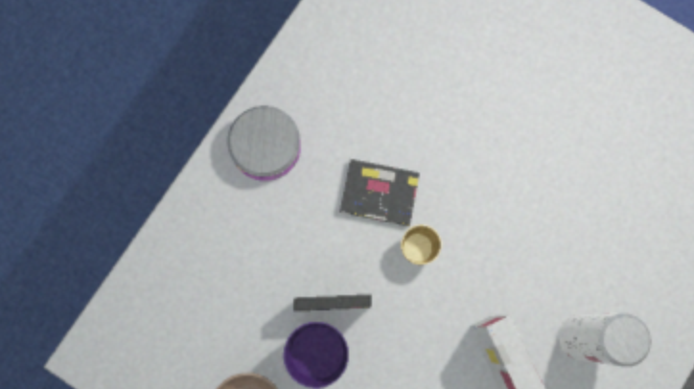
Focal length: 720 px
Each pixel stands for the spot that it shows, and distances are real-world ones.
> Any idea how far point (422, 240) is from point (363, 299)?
11.4 centimeters
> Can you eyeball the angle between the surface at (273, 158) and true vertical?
89°
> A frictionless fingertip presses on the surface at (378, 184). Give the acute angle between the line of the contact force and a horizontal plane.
90°
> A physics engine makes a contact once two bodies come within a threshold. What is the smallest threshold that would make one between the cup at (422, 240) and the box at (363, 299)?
5.7 centimeters
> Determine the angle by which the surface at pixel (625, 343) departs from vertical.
90°
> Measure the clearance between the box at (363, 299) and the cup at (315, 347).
1.3 centimeters
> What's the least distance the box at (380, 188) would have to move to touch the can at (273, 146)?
6.0 centimeters
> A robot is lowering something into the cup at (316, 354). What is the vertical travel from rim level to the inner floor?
6.1 centimeters
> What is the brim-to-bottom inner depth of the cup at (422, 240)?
3.7 centimeters
